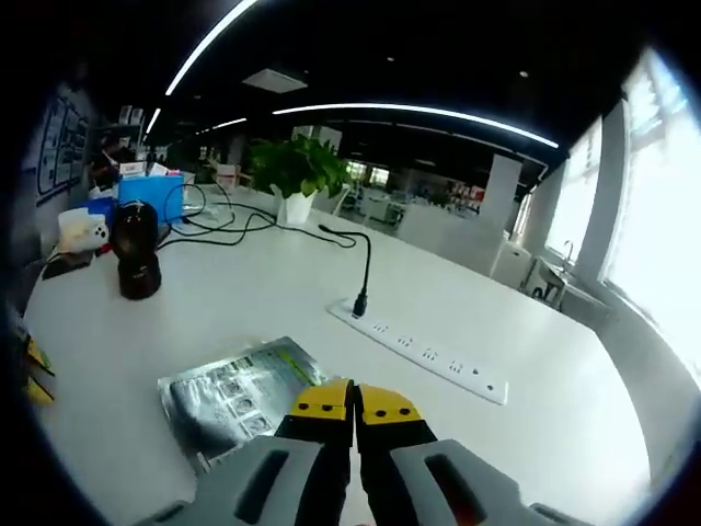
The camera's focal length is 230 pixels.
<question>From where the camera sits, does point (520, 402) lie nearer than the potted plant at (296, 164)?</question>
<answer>Yes.</answer>
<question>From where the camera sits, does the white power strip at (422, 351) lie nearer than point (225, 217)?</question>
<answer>Yes.</answer>
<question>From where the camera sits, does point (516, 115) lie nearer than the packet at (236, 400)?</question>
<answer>No.</answer>
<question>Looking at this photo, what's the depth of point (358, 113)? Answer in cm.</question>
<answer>423.1cm from the camera.</answer>
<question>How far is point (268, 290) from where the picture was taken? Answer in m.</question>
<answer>Close to 0.355m.</answer>
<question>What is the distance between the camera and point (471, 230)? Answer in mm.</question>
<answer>Estimated at 853mm.</answer>
